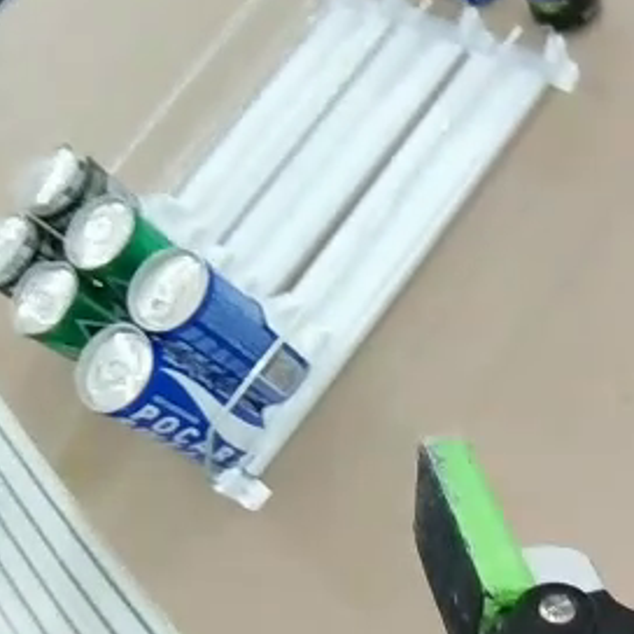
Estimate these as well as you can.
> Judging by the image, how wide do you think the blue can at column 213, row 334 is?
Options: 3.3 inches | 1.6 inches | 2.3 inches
2.3 inches
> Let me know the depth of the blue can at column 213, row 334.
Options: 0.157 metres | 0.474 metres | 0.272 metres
0.474 metres
